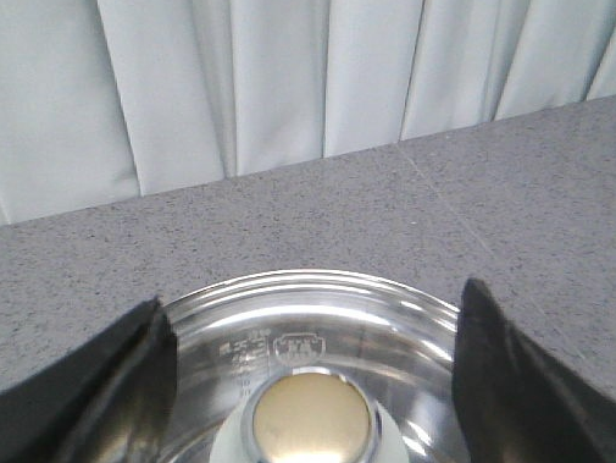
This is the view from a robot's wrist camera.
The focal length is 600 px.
- nearer the camera, the spot at pixel (x=99, y=175) or the spot at pixel (x=157, y=408): spot at pixel (x=157, y=408)
- deeper of the spot at pixel (x=312, y=11) and the spot at pixel (x=443, y=149): spot at pixel (x=443, y=149)
- true distance the spot at pixel (x=153, y=120) to the spot at pixel (x=545, y=102) (cm): 46.6
- lens-to-spot at pixel (x=153, y=120) distance (cm): 52.2
- more remote of the spot at pixel (x=289, y=37) and the spot at pixel (x=545, y=102): spot at pixel (x=545, y=102)
